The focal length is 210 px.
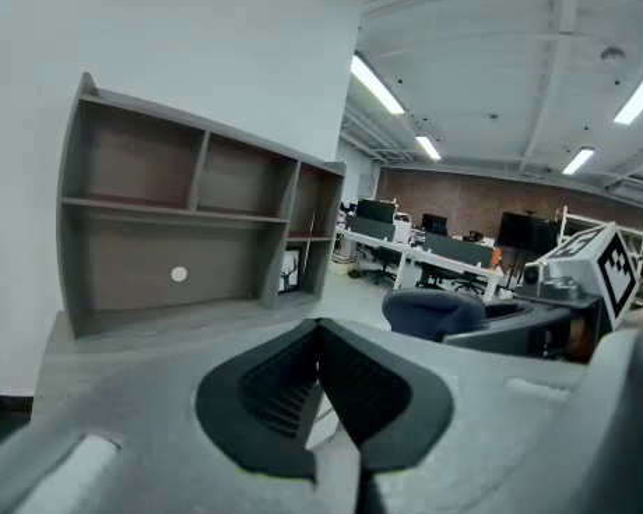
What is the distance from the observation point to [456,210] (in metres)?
4.723

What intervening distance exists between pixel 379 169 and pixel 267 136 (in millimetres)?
5113

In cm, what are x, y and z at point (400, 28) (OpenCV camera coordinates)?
(78.7, -216.9, 123.6)

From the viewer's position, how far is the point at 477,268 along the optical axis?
2.099 metres

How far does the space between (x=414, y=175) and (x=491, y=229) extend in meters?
2.406

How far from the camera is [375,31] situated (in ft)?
4.440

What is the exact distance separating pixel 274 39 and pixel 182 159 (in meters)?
0.586

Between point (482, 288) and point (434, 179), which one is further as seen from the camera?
point (434, 179)

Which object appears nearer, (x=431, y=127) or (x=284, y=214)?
(x=284, y=214)

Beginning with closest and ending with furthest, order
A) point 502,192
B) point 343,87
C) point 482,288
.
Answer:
point 343,87, point 482,288, point 502,192

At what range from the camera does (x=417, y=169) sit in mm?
4989

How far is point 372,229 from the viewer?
3019 millimetres

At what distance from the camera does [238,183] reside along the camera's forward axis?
66.5 centimetres

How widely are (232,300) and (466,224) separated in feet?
18.322

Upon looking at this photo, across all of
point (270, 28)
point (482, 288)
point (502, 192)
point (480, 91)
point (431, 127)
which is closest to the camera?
point (270, 28)

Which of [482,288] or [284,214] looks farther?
[482,288]

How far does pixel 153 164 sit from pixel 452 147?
526.7 cm

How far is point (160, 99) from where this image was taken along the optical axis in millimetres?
398

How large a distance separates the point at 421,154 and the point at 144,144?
17.975ft

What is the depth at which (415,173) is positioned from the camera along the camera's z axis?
5032 mm

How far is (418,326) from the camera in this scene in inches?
6.19

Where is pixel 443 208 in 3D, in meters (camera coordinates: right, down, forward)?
(3.175, -1.158, 4.895)

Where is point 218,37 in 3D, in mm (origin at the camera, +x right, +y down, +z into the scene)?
(-341, -684, 409)
